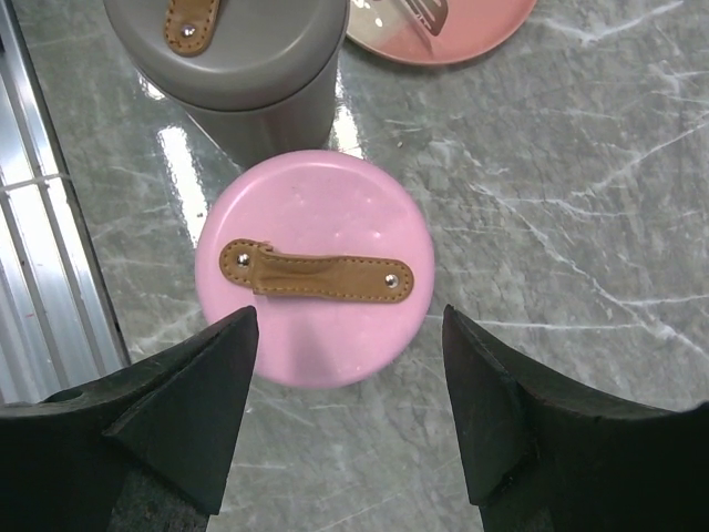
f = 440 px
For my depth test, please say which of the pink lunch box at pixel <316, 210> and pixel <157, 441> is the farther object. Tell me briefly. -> It would be the pink lunch box at pixel <316, 210>.
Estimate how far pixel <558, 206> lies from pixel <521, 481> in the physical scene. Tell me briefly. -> roughly 34 centimetres
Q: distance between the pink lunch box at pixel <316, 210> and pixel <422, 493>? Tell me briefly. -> It's about 28 centimetres.
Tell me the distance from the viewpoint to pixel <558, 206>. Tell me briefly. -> Depth: 37 centimetres.
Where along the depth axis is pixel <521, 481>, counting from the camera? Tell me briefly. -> It's about 8 centimetres away.
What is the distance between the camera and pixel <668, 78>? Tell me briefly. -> 38 centimetres, roughly.
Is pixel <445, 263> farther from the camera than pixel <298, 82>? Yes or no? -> yes
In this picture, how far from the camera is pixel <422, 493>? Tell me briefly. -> Its depth is about 36 centimetres.
